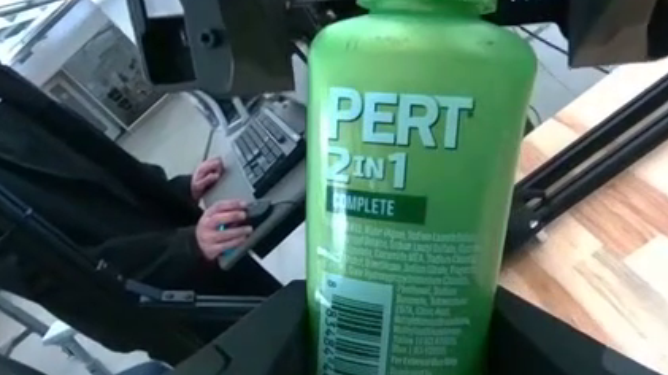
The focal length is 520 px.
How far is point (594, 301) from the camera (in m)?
0.49
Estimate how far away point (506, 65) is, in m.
0.08
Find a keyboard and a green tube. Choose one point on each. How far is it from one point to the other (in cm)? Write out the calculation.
Keyboard: pixel (270, 150), depth ≈ 113.9 cm
Green tube: pixel (422, 70), depth ≈ 7.6 cm
Difference in the image plane ≈ 21.1 cm
Depth difference = 113.9 − 7.6 = 106.3 cm
Straight-line distance = √(difference in the image plane² + depth difference²) = √(21.1² + 106.3²) = 108.4 cm
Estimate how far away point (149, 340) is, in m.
0.60
